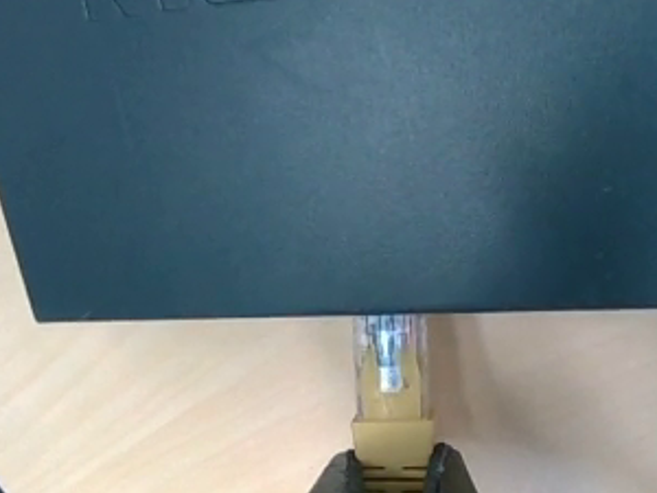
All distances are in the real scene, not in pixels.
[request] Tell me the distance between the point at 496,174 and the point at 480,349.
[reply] About 4.5 centimetres
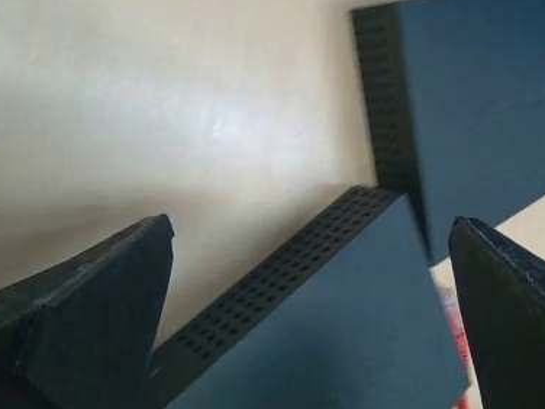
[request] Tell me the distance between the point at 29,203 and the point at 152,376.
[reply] About 5.8 centimetres
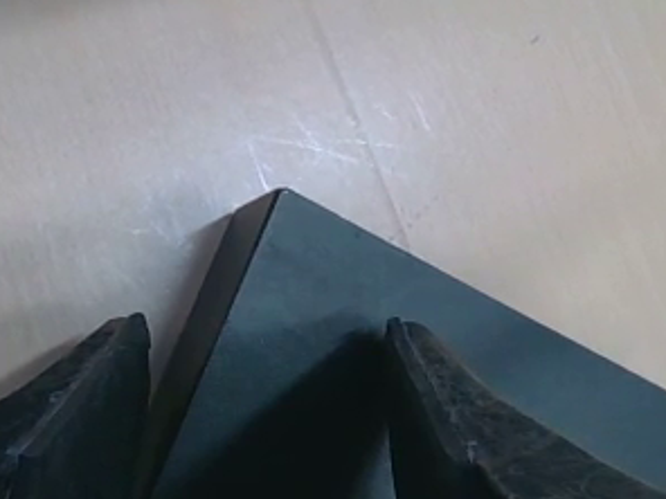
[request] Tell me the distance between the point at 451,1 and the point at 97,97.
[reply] About 8.1 centimetres
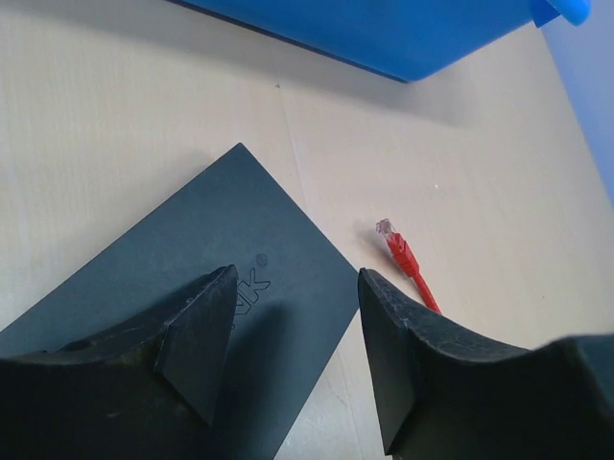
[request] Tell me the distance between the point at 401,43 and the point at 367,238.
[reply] About 13.6 centimetres
